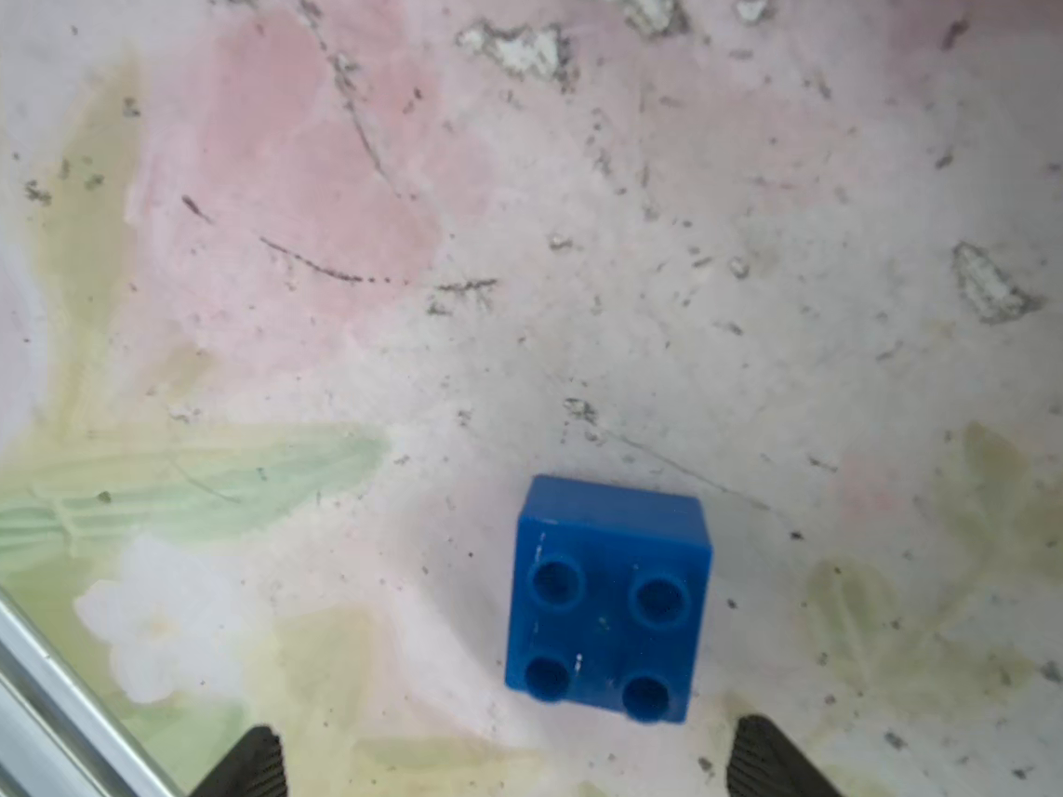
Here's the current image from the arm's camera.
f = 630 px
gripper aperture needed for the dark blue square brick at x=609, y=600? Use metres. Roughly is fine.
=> About 0.03 metres
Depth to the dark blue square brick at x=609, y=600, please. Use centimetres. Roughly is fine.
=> About 10 centimetres
